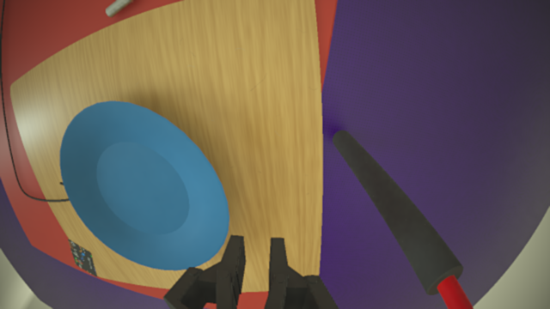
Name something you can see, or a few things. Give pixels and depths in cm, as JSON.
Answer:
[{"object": "card", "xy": [82, 257], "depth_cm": 27.4}, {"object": "plate", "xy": [143, 186], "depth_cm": 21.0}]

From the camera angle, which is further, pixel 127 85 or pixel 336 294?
pixel 336 294

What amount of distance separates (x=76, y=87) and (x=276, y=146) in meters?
0.218

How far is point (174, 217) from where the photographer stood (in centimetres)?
22.7

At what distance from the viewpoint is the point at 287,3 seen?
15.2 cm

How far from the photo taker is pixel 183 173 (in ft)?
0.663

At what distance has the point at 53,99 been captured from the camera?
16.8 cm

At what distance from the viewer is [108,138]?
0.184m

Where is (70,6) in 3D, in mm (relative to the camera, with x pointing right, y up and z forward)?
(-211, 153, 131)

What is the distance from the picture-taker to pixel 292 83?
7.05 inches

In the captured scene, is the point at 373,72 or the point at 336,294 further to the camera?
the point at 336,294

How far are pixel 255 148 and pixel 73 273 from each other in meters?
2.861

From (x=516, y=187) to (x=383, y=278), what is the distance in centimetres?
158.0

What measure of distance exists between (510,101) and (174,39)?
6.166 feet

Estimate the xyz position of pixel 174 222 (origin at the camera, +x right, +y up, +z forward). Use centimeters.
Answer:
(-11.3, -7.6, 23.0)

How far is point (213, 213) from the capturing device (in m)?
0.209

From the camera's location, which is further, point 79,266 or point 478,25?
point 478,25

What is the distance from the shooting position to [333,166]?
1.074 metres
